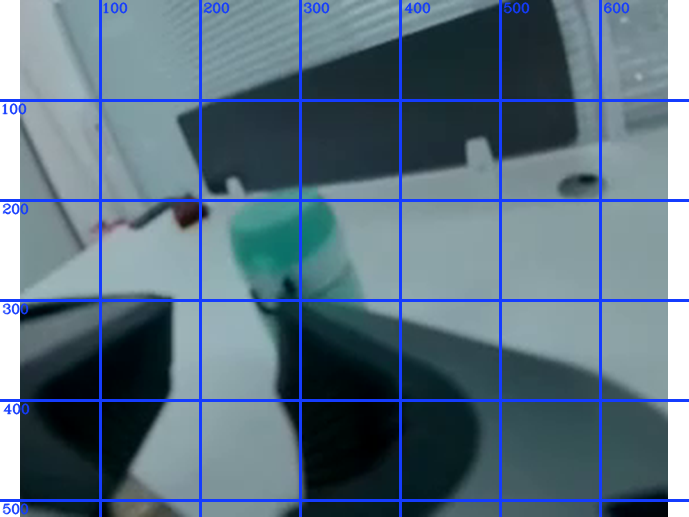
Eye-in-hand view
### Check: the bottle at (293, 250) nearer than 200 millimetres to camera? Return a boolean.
true

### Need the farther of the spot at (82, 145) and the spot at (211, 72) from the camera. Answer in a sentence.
The spot at (82, 145) sits farther back.

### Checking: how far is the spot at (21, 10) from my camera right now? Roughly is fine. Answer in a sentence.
It's roughly 1037 millimetres from the lens.

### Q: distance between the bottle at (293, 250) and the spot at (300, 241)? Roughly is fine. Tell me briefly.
~5 millimetres

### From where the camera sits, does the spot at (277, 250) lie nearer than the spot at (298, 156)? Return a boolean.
true

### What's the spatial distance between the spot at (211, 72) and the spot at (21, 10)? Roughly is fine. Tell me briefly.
Close to 1857 millimetres.

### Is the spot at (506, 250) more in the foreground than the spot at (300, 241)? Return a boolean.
false

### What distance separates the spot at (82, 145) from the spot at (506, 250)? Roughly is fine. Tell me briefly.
Close to 2359 millimetres.

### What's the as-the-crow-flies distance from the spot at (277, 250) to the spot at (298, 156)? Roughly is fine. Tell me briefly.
Close to 571 millimetres.

